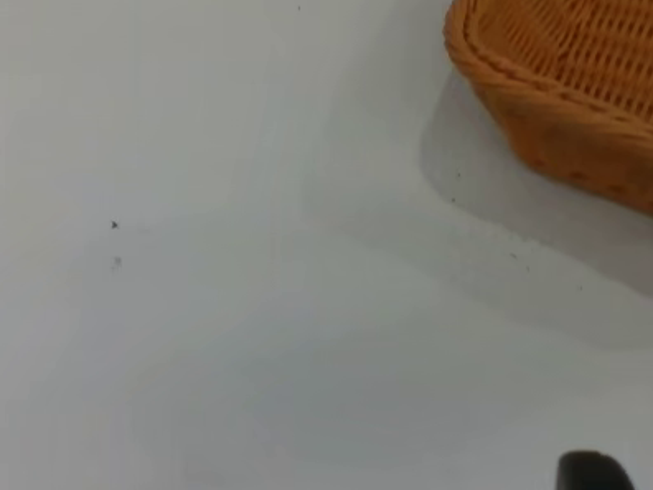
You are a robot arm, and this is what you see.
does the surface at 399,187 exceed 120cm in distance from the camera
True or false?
false
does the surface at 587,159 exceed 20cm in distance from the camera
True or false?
true
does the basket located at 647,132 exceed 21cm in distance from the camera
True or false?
true
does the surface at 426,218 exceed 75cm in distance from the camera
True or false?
false
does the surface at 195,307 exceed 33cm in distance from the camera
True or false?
true
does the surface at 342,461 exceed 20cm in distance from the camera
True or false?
true
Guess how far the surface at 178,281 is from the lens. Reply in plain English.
Roughly 48.2cm from the viewpoint.
